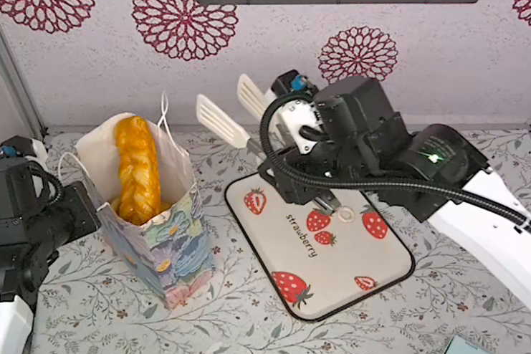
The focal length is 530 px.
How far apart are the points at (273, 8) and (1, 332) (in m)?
0.789
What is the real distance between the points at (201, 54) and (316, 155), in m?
0.604
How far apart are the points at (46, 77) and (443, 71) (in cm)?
87.0
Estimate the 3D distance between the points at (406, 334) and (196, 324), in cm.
36.8
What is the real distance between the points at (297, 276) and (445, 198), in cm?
56.2
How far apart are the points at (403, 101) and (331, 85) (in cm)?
74.4
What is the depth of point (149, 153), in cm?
85.4
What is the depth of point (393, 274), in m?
0.991
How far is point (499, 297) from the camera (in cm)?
97.6
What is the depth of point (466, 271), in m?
1.010
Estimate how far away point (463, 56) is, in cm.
115.0
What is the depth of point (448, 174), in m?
0.478
